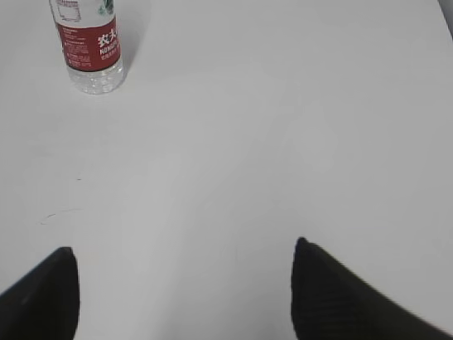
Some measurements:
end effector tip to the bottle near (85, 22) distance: 35 centimeters.
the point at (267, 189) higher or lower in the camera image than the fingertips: Higher.
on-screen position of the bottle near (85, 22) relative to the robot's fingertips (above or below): Above.
